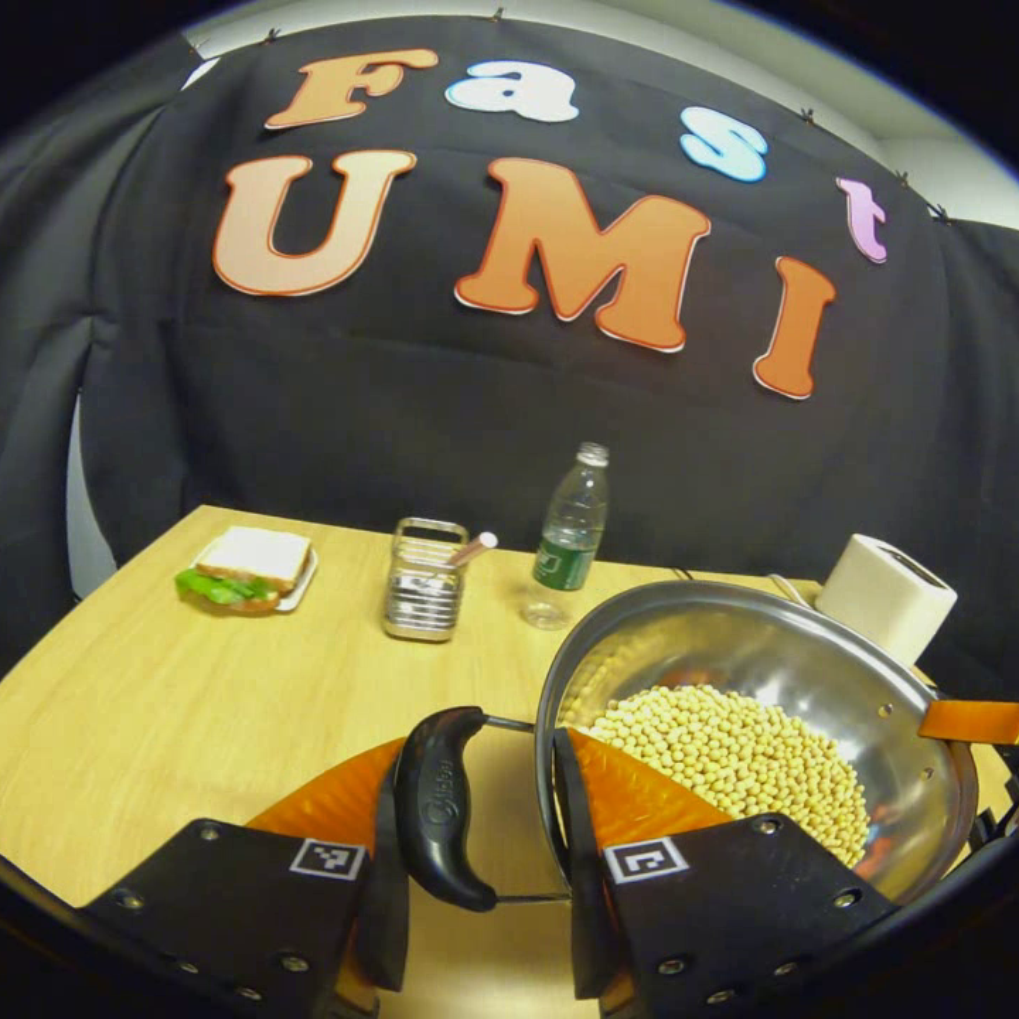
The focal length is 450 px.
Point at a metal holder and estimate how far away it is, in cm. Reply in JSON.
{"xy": [423, 580], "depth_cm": 43.8}
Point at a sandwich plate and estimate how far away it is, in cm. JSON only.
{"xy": [249, 568], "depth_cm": 41.1}
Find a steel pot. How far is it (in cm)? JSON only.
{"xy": [794, 665], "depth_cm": 23.9}
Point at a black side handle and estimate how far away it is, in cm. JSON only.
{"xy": [440, 807], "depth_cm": 8.9}
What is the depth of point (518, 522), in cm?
77.1
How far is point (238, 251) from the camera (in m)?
0.516
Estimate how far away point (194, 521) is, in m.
0.576
